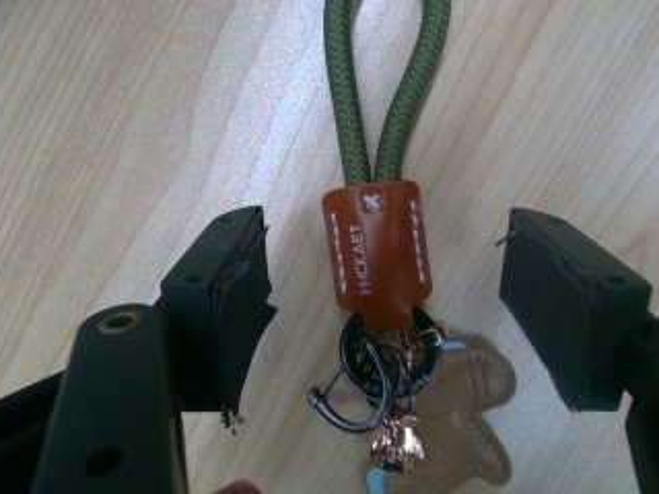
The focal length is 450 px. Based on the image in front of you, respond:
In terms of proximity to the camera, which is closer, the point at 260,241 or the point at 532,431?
the point at 260,241

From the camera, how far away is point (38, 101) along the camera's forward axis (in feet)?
0.42

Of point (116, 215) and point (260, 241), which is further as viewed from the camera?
point (116, 215)

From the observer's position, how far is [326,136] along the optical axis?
12.5 centimetres

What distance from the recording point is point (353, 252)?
0.381ft

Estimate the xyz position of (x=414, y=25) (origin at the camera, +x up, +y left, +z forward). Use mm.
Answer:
(60, -23, 119)

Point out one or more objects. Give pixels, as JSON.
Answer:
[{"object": "key ring", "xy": [375, 248]}]

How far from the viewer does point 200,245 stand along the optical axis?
0.09m

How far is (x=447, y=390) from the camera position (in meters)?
0.12

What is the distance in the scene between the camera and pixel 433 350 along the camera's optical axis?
0.397 ft

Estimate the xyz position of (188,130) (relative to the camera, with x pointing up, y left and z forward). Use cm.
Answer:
(3.2, 3.9, 12.7)

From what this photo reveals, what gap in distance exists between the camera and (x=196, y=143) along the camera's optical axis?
0.418ft

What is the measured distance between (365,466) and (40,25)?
156mm

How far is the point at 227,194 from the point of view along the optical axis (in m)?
0.13

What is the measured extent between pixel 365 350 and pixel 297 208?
0.144 feet

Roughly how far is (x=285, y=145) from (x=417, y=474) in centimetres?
10.3

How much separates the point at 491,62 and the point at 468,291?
0.06 meters
